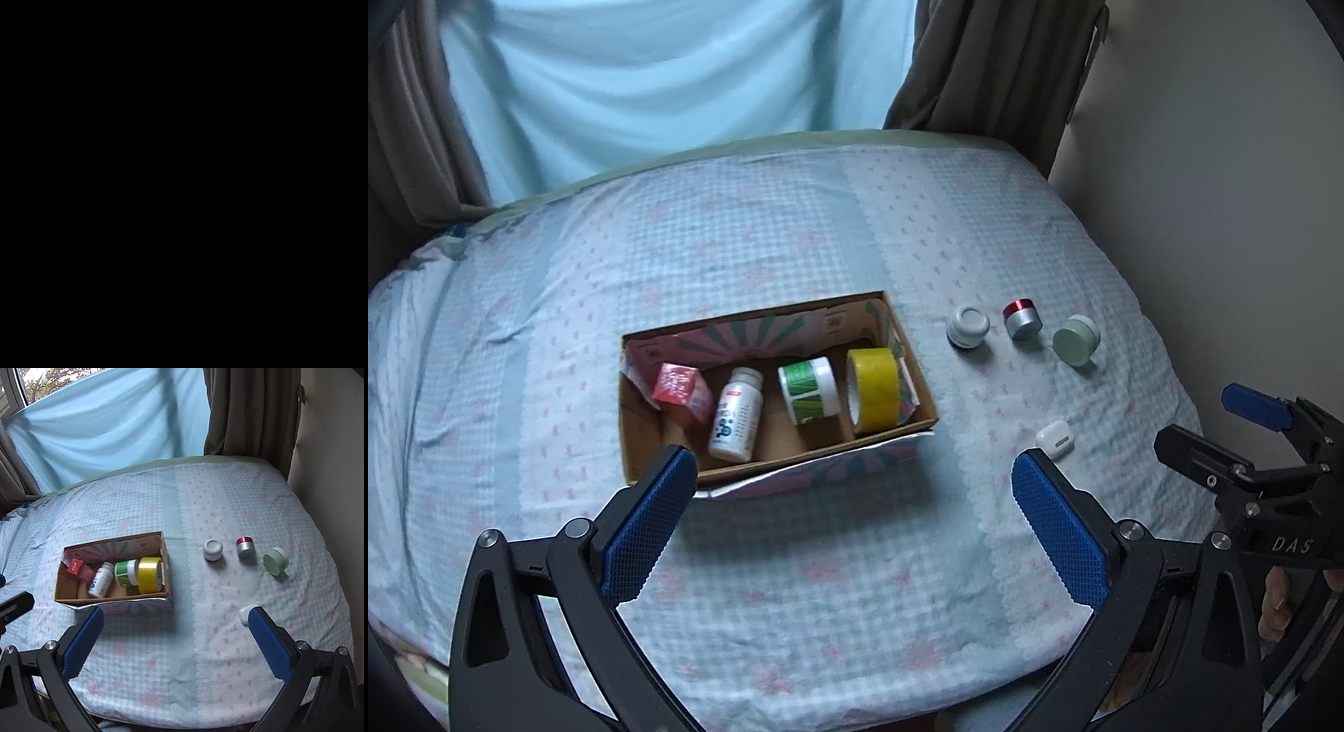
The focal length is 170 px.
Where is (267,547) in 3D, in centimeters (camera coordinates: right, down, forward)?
(26.4, -0.9, 48.5)

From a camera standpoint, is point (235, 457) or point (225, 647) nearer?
point (225, 647)

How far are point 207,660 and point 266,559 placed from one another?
0.304 m

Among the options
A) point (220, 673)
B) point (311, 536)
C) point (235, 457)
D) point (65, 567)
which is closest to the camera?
point (220, 673)

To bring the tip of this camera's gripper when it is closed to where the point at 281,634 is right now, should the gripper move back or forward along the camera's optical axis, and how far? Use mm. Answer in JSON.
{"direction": "back", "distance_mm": 52}

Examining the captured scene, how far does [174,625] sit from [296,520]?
0.544m

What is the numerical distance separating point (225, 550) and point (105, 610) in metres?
0.374

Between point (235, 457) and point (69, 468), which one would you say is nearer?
point (235, 457)

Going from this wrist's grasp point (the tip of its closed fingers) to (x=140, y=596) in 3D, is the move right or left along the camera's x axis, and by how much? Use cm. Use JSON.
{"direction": "left", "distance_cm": 8.3}

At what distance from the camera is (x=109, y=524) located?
1.952 ft

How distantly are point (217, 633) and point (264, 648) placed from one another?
0.327 metres

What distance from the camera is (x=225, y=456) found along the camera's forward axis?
76.9 centimetres

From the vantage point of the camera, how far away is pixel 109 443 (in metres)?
0.843

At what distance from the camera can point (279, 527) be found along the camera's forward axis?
516 millimetres

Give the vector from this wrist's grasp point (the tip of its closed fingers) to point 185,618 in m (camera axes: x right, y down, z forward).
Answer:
(0.015, 0.128, 0.280)

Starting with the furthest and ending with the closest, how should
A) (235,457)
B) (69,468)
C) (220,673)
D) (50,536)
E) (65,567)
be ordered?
(69,468), (235,457), (50,536), (65,567), (220,673)

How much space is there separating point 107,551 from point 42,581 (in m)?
0.332

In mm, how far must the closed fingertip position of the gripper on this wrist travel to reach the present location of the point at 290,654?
89

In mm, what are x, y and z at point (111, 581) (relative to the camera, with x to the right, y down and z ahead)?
(-207, 91, 472)

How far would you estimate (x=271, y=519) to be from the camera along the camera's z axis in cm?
53.6

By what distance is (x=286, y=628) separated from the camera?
1.136ft

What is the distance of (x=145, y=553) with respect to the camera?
0.491 meters

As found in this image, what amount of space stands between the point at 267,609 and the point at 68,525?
2.618 ft

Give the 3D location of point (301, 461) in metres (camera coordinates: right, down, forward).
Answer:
(0.636, -0.478, 0.655)

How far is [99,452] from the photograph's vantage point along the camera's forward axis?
874 millimetres

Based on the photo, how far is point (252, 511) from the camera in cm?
56.2

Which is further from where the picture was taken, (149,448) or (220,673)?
(149,448)
